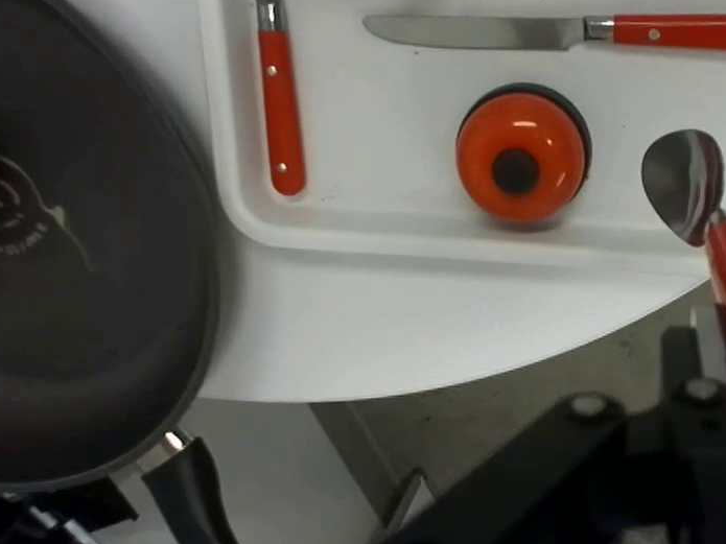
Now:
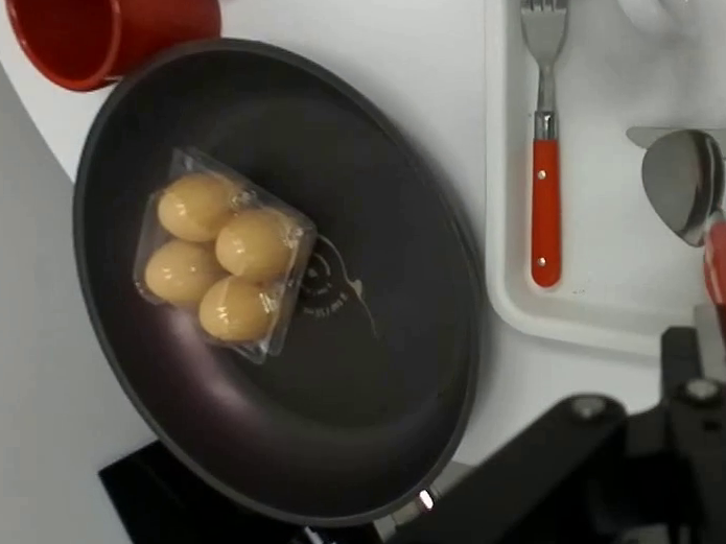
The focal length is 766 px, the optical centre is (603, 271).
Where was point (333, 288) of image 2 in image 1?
[26, 219]
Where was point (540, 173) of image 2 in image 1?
[270, 69]
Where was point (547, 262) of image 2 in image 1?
[289, 168]
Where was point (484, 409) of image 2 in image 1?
[232, 338]
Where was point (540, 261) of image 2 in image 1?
[280, 167]
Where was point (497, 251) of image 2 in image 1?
[228, 157]
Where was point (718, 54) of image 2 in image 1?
out of view
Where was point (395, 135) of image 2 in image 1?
[82, 24]
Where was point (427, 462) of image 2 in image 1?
[172, 400]
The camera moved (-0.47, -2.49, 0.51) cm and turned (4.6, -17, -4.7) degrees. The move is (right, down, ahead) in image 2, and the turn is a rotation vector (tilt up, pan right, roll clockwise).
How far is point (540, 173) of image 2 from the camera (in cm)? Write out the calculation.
Same point in image 1: (270, 69)
Lens distortion: small
With the camera's turn undone = (270, 69) rotated by (-4.6, 17, 4.7) degrees = (532, 131)
Disparity in y = 131 - 173 = -42 px
Pixels from centre = 131 - 271 = -140 px
Depth = (focal length * move down - pixels from centre * move ahead) / disparity = (766 * (-2.49) - (-140) * 0.51) / (-42) = (-1907.34 - (-71.4)) / (-42) = -1835.94 / (-42) = 43.7 cm
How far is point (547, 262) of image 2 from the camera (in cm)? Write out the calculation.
Same point in image 1: (289, 168)
Lens distortion: small
With the camera's turn undone = (289, 168) rotated by (-4.6, 17, 4.7) degrees = (540, 221)
Disparity in y = 221 - 262 = -41 px
Pixels from centre = 221 - 271 = -50 px
Depth = (focal length * move down - pixels from centre * move ahead) / disparity = (766 * (-2.49) - (-50) * 0.51) / (-41) = (-1907.34 - (-25.5)) / (-41) = -1881.84 / (-41) = 45.9 cm
